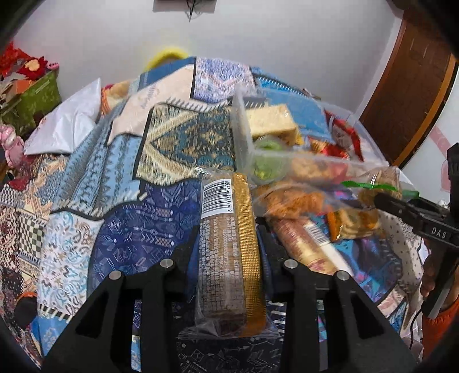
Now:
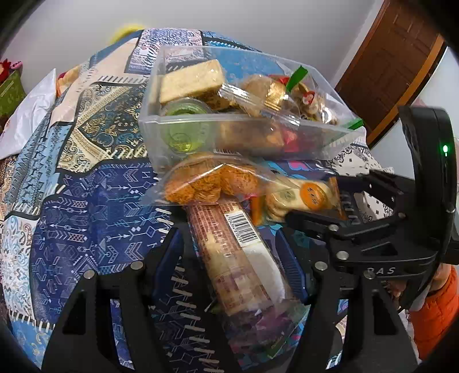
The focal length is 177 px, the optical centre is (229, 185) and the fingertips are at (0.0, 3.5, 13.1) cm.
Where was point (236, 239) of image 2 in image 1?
[315, 241]
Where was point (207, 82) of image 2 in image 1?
[282, 124]
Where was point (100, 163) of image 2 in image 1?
[187, 179]
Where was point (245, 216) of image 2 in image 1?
[317, 227]
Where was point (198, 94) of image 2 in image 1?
[275, 134]
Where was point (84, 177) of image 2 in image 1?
[165, 189]
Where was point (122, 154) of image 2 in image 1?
[206, 174]
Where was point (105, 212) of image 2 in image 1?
[198, 221]
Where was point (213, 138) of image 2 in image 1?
[287, 170]
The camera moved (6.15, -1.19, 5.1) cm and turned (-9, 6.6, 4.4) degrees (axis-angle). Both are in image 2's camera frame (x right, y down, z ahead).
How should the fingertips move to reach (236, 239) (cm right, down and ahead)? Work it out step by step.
Same point in image 1: (315, 241)
Lens distortion: too large to triangulate
Depth by eye ≈ 11.0 cm
Right of the camera = (x − centre x) × depth ÷ focal length = (236 − 229) × 11.0 ÷ 177 = 0.4 cm
Down from the camera = (y − centre y) × depth ÷ focal length = (239 − 185) × 11.0 ÷ 177 = 3.4 cm
Offset = (right, down, depth) − fingertips = (0.4, 3.4, 11.0) − (0.0, 3.5, 13.1) = (0.4, -0.1, -2.1) cm
Between the fingers? yes
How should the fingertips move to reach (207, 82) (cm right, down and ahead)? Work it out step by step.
Same point in image 1: (282, 124)
Lens distortion: too large to triangulate
Depth by eye ≈ 16.1 cm
Right of the camera ≈ -2.4 cm
Down from the camera ≈ -10.8 cm
Offset = (right, down, depth) − fingertips = (-2.4, -10.8, 16.1) − (0.0, 3.5, 13.1) = (-2.4, -14.3, 3.0) cm
Between the fingers? no
